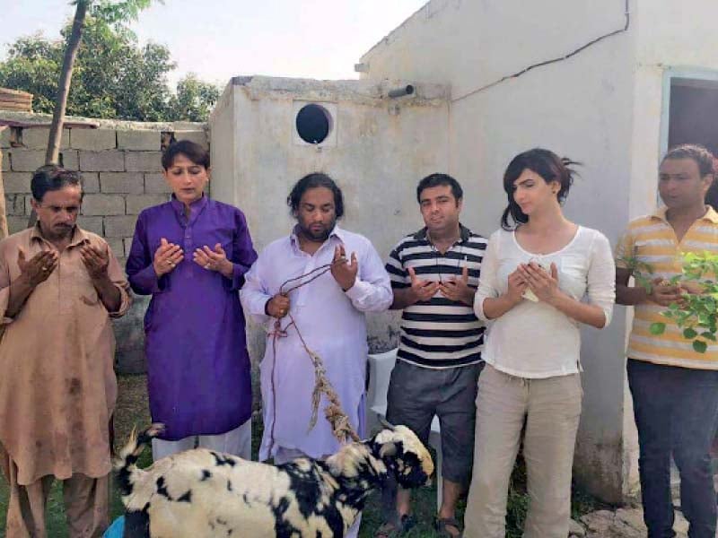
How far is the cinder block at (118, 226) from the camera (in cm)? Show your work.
Endpoints: (103, 226), (134, 226)
Actual span ≈ 37.0 cm
Apparent span = 134 - 103 = 31 px
Focal length ≈ 610 px
Depth = focal length × actual span / apparent span = 610 × 37.0 / 31 = 728.1 cm
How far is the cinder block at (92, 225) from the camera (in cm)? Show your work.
Endpoints: (78, 222), (103, 222)
Actual span ≈ 28.5 cm
Apparent span = 103 - 78 = 25 px
Depth = focal length × actual span / apparent span = 610 × 28.5 / 25 = 695.4 cm
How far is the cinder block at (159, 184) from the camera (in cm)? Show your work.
Endpoints: (144, 188), (169, 188)
Actual span ≈ 30.0 cm
Apparent span = 169 - 144 = 25 px
Depth = focal length × actual span / apparent span = 610 × 30.0 / 25 = 732.0 cm
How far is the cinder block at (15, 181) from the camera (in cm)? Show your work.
Endpoints: (3, 183), (30, 183)
Actual span ≈ 30.6 cm
Apparent span = 30 - 3 = 27 px
Depth = focal length × actual span / apparent span = 610 × 30.6 / 27 = 691.3 cm
